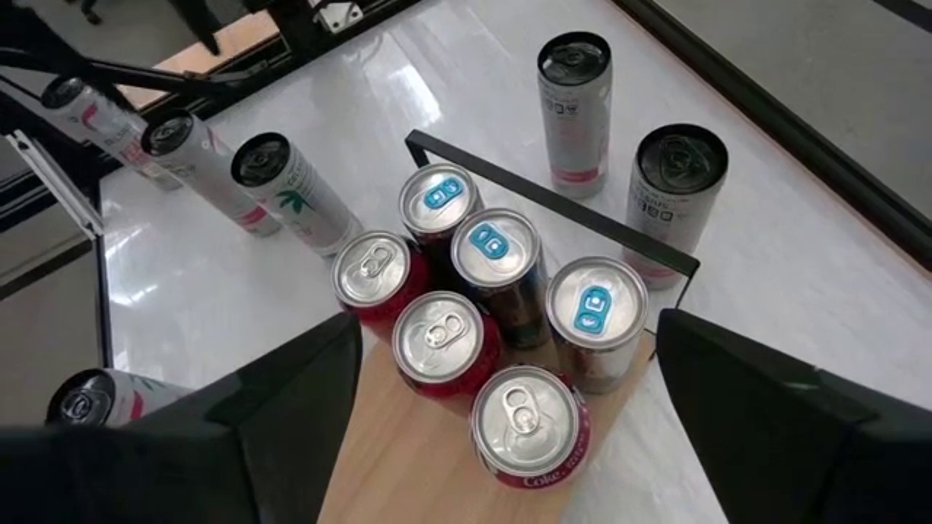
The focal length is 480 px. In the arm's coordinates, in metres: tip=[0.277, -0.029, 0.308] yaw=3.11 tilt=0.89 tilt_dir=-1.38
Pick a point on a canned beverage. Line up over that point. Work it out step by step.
Canned beverage: pixel (597, 291)
Going straight down, the gripper lands at: (565, 438)
Error right in the image ≈ 0.024 m
Error up in the image ≈ 0.072 m
Image right, in the arm's axes = (cos(yaw), sin(yaw)) = (cos(3.11), sin(3.11)) = (-1.000, 0.032)
Image up, in the arm's axes = (-sin(yaw), cos(yaw)) = (-0.032, -1.000)
Move = error right × image right + error up × image up = 0.024 × (-1.000, 0.032) + 0.072 × (-0.032, -1.000) = (-0.026, -0.071) m
Goal = tip + move = (0.277, -0.029) + (-0.026, -0.071) = (0.251, -0.100) m
Distance to move = √((-0.026)² + (-0.071)²) = 0.076 m
Lined up before moving (within 0.02 m)? 0.076 ≥ 0.02, so no
